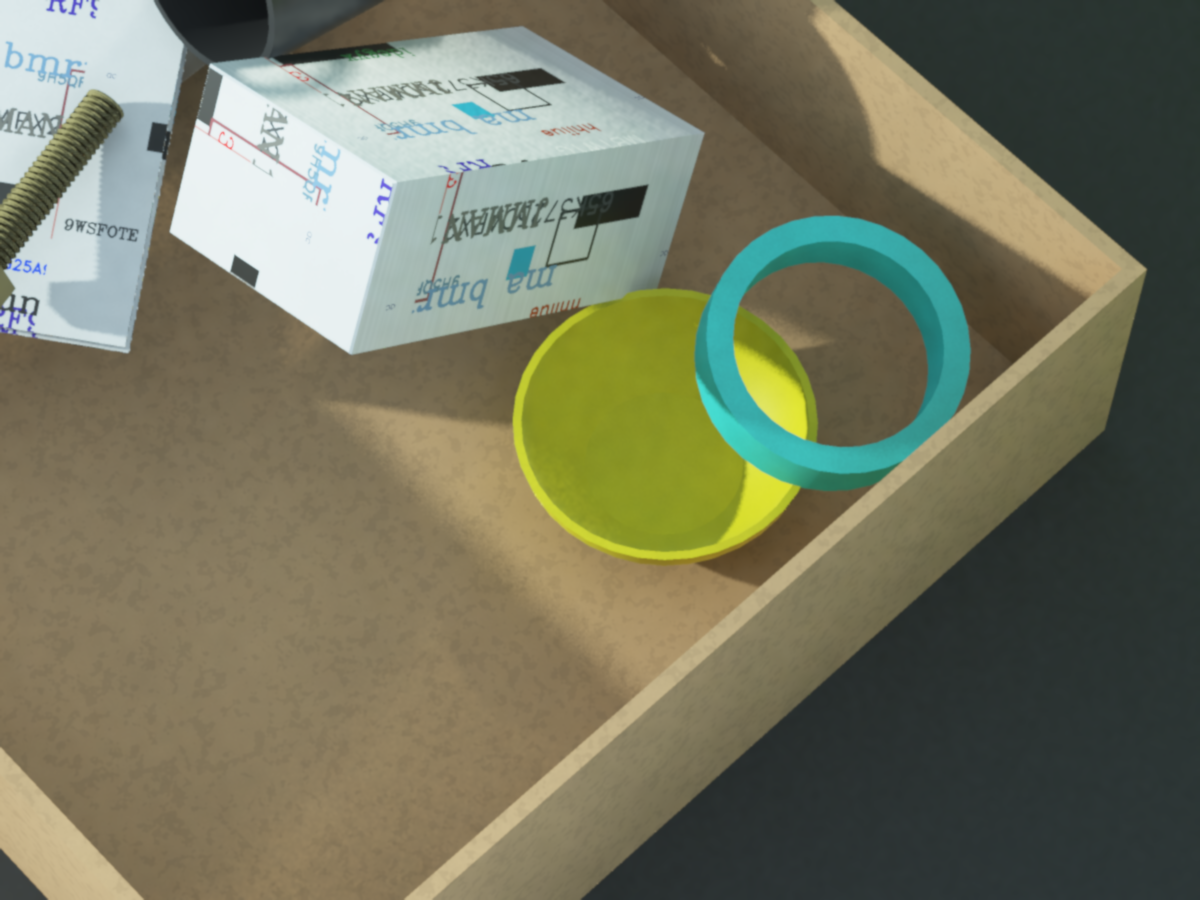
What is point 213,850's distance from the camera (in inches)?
50.49

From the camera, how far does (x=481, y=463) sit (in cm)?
135.0

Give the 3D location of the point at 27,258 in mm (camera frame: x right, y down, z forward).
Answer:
(-204, -68, 1309)

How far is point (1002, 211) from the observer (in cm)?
129.3

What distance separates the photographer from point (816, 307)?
137.9cm

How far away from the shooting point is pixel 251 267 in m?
1.258

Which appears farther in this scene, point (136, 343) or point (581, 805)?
point (136, 343)

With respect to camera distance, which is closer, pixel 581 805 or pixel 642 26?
pixel 581 805

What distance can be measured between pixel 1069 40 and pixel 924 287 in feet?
0.584

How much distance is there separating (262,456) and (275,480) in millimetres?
11

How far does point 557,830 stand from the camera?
1.199 meters

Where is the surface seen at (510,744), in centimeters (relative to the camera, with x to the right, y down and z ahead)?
(-3.2, 10.4, 130.0)

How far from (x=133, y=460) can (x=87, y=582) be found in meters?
0.051

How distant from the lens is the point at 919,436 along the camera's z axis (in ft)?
4.236

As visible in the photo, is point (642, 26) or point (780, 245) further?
point (642, 26)

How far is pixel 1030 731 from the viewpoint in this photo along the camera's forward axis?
1.305 m
